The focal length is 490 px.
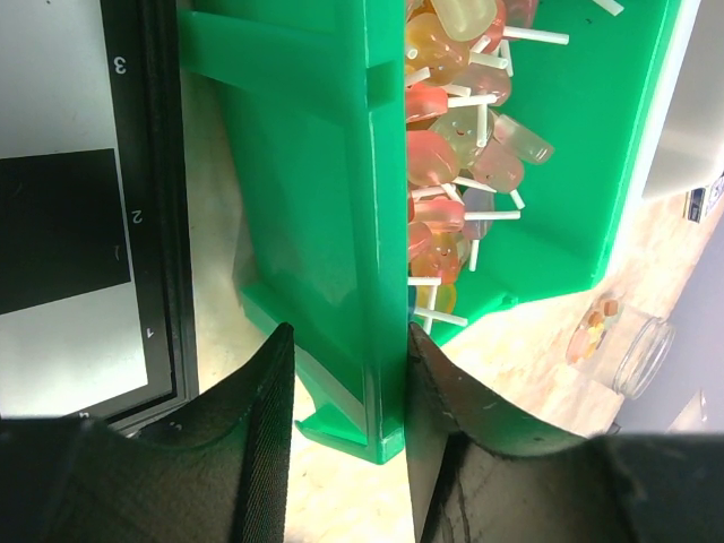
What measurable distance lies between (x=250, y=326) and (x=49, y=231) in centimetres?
9.0

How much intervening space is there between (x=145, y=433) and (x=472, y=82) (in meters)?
0.140

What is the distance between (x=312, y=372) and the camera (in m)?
0.151

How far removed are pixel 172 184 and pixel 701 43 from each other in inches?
9.80

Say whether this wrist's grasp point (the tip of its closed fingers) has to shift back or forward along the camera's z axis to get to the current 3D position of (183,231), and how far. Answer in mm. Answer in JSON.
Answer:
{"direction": "back", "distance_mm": 21}

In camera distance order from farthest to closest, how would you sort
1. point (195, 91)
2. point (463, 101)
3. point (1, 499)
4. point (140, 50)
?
point (463, 101) > point (195, 91) > point (140, 50) > point (1, 499)

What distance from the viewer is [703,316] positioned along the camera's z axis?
0.769 metres

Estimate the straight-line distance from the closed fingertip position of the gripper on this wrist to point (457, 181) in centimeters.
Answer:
7.0

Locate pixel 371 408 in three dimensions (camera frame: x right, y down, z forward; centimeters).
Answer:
(0.2, 3.5, 12.6)

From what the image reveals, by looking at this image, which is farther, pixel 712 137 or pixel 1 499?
pixel 712 137

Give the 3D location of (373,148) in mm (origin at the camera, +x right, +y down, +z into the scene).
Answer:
(2, -22, 87)

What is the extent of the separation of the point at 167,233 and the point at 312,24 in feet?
0.217

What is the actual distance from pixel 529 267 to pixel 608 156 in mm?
59

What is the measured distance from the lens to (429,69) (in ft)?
0.481

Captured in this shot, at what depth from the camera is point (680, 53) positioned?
155 millimetres

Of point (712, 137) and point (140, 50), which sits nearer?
point (140, 50)

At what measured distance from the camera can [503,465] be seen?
0.049 meters

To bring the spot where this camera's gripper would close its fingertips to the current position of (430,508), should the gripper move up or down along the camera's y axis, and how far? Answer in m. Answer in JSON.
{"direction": "down", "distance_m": 0.023}

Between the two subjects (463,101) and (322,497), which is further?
(322,497)

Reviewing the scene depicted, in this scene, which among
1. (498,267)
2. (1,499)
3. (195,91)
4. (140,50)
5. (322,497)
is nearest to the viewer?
(1,499)

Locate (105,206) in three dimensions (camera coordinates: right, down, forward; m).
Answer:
(-0.060, -0.015, 0.112)

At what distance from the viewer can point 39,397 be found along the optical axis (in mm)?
121

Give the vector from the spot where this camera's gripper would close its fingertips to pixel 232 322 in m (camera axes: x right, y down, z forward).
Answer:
(-0.045, 0.000, 0.031)

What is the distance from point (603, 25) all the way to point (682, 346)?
80.3 cm

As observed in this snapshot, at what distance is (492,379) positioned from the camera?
1.254 ft

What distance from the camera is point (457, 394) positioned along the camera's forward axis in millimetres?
91

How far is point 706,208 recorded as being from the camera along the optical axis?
544 mm
